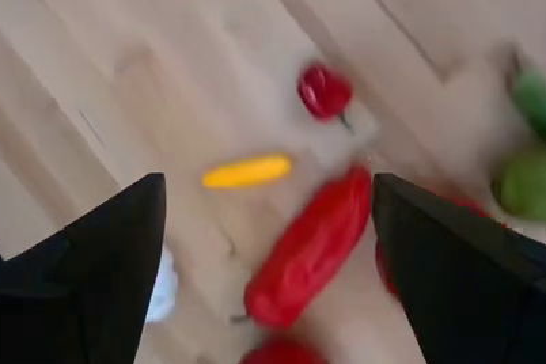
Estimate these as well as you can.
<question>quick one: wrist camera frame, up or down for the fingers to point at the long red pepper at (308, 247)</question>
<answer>Down</answer>
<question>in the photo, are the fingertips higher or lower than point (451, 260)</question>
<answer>Higher</answer>
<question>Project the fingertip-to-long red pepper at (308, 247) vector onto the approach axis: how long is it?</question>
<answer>12.7 centimetres</answer>
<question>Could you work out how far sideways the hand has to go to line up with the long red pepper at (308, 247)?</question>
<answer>3.3 centimetres right</answer>
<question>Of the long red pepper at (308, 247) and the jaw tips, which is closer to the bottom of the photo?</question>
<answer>The long red pepper at (308, 247)</answer>
